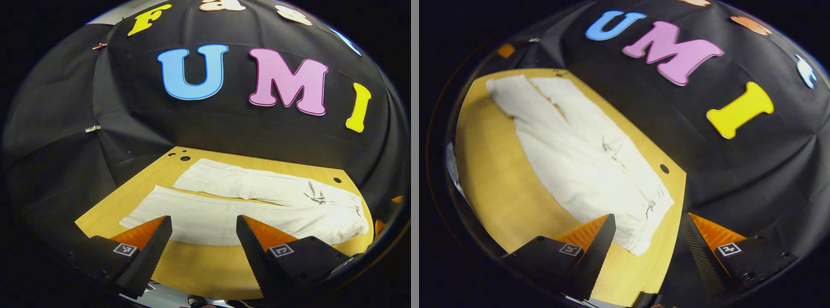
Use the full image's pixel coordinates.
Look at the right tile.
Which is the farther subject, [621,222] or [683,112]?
[683,112]

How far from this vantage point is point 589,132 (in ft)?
1.468

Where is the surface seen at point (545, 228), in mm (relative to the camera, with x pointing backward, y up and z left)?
(-179, -146, 151)

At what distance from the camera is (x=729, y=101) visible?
0.371m

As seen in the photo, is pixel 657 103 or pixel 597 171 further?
pixel 657 103

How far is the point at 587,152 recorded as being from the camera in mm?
381

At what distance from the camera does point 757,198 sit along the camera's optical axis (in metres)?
0.386

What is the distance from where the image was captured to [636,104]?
61.7 centimetres

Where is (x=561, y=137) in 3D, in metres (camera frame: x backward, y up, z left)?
(-0.356, 0.052, 0.180)

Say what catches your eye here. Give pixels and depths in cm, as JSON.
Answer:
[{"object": "waist", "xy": [649, 217], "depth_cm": 31.9}]

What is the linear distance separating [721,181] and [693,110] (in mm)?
450

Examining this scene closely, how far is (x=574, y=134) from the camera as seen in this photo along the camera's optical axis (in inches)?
15.58

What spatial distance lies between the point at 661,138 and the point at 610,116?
277 millimetres

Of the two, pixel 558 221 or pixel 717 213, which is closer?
pixel 558 221

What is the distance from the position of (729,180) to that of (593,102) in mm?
823

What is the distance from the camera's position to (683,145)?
603 mm

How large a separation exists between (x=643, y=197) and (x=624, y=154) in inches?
7.30

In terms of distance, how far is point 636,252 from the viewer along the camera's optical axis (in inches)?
9.07
